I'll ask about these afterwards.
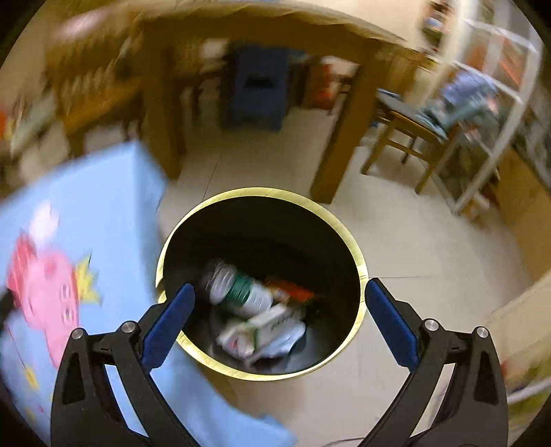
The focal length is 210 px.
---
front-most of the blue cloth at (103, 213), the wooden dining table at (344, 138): the blue cloth
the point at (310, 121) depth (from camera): 61.4 inches
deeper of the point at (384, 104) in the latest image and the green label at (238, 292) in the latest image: the point at (384, 104) in the latest image
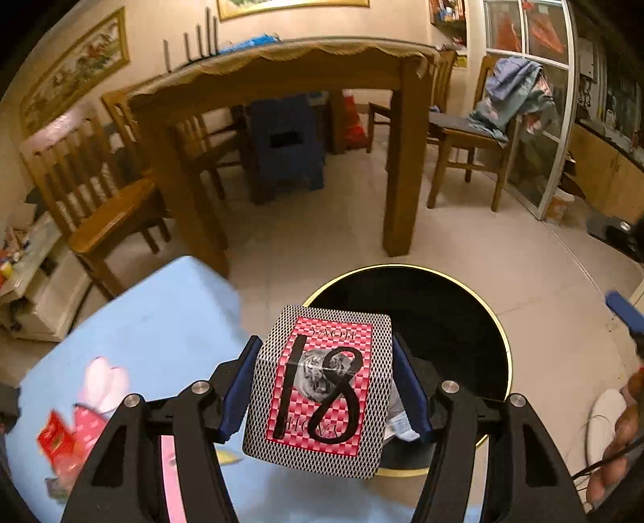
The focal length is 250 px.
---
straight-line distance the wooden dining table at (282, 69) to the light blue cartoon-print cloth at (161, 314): 22.6 inches
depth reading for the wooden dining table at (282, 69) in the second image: 16.7 inches
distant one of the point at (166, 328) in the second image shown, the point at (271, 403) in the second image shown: the point at (166, 328) in the second image shown
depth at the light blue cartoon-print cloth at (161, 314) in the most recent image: 9.4 inches
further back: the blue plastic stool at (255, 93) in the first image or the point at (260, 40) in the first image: the blue plastic stool at (255, 93) in the first image
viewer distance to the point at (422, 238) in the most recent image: 39.6 inches
